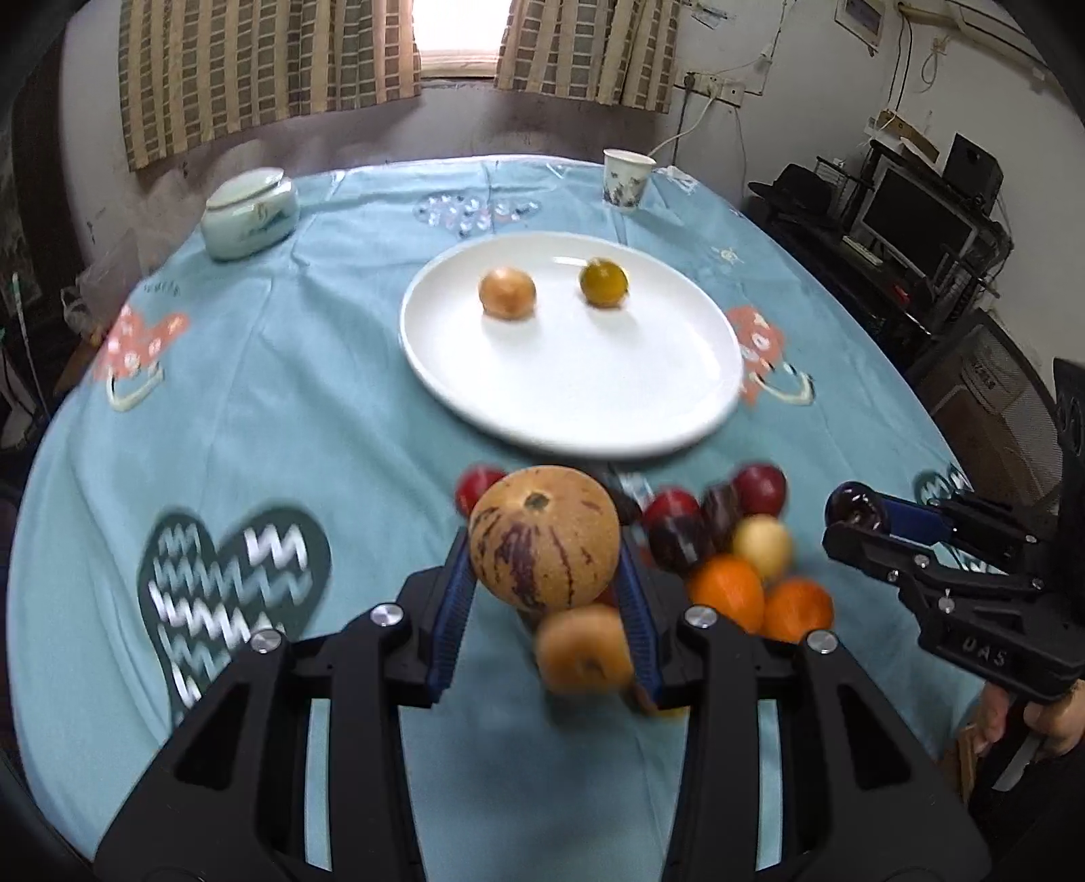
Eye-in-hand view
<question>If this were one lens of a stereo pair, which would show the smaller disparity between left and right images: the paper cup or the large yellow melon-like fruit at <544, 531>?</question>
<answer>the paper cup</answer>
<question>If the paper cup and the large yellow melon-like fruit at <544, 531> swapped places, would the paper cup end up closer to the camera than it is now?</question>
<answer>yes</answer>
